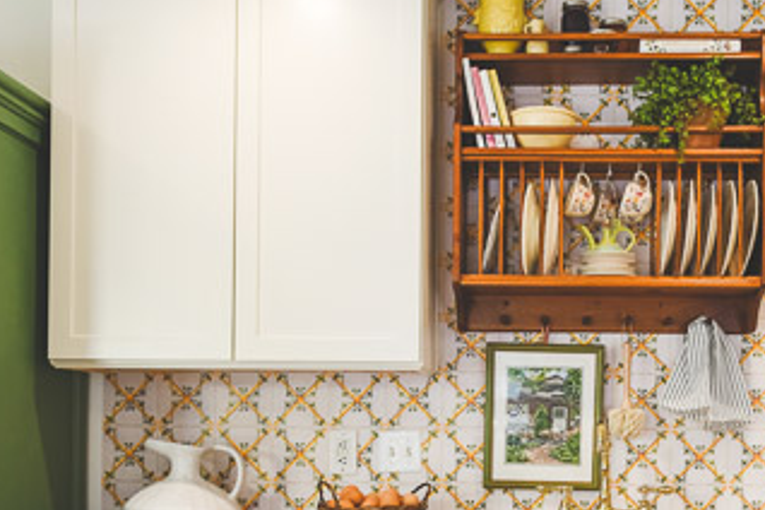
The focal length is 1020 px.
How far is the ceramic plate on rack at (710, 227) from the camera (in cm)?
272.7
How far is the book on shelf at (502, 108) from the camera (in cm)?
275.2
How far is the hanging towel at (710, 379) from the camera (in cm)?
287.5
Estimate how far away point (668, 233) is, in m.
2.746
